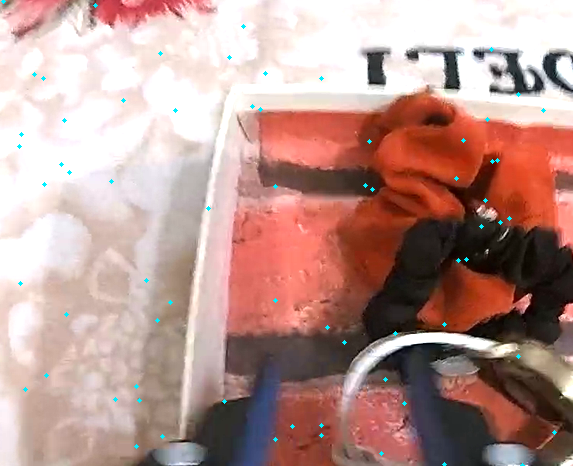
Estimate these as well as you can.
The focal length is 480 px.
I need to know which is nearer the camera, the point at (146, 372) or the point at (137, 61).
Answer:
The point at (146, 372).
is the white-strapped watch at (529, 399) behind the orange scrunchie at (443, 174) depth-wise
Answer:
No.
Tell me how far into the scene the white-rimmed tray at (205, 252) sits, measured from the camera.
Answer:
About 0.147m.
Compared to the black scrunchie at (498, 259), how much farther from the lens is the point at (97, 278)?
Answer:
About 0.048m.
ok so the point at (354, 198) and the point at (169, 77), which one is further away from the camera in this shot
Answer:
The point at (169, 77).
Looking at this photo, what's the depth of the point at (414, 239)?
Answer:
About 0.134m.
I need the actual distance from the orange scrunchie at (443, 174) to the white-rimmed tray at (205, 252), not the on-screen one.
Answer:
About 0.080m.
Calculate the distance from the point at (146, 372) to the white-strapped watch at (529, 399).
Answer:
About 0.124m.
